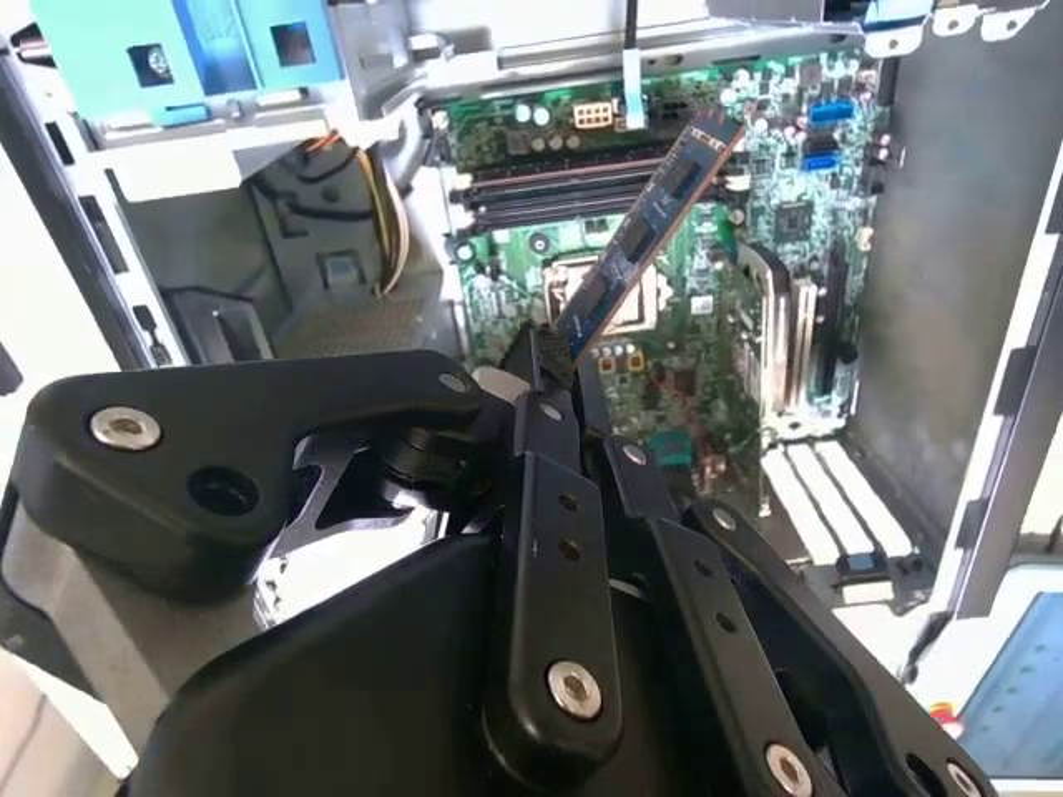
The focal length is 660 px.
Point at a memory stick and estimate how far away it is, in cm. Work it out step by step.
Pixel: (653, 224)
Edges: (568, 336), (725, 116)
Apparent size = √((725 − 568)² + (336 − 116)²) = 270 px
Real size ≈ 5.8 cm
Distance = focal length × real size / apparent size = 660 × 5.8 / 270 = 14.2 cm
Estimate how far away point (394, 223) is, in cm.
36.8
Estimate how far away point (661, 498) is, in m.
0.113
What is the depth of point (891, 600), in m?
0.336
